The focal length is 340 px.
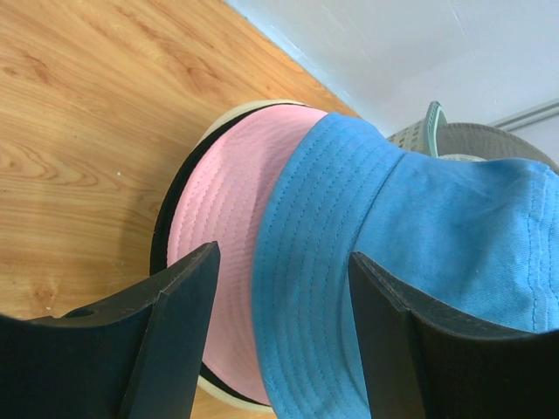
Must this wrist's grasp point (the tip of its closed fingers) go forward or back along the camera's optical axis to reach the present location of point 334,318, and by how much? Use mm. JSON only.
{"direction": "forward", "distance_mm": 23}

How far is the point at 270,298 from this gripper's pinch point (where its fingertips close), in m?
0.049

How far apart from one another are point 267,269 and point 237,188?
0.168 feet

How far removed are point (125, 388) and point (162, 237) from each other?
14.4 cm

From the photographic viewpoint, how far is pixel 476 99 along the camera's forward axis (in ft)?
2.472

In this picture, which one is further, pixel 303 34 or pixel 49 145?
pixel 303 34

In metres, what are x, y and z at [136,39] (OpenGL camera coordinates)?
(-0.152, 0.178, -0.346)

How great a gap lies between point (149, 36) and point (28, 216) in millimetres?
231

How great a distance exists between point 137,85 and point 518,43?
656 mm

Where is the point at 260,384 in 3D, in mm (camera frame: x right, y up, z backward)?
(-17, -121, -239)

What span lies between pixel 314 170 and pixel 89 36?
266 millimetres

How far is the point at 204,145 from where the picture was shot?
0.708 ft

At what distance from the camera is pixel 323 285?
0.177 metres

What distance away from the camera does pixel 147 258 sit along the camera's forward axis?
29.4 cm

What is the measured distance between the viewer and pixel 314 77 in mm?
631

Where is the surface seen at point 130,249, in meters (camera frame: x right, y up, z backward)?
(-0.130, -0.031, -0.286)

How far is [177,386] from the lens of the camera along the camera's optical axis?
9.5cm

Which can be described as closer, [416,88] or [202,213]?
[202,213]

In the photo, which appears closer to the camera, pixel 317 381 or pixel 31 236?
pixel 317 381

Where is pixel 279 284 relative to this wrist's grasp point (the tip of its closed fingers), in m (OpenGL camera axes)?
(-0.002, -0.020, -0.036)

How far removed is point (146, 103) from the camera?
1.100 feet

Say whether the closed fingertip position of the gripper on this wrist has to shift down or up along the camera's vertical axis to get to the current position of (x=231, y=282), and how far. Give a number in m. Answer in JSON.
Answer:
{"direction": "down", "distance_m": 0.022}

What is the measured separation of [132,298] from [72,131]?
9.74 inches

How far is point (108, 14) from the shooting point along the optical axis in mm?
329

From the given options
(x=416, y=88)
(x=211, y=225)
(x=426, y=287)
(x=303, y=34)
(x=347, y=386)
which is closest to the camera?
(x=426, y=287)

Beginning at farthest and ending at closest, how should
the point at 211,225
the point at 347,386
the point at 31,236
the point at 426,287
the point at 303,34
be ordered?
the point at 303,34, the point at 31,236, the point at 211,225, the point at 347,386, the point at 426,287

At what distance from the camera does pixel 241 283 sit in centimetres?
19.6
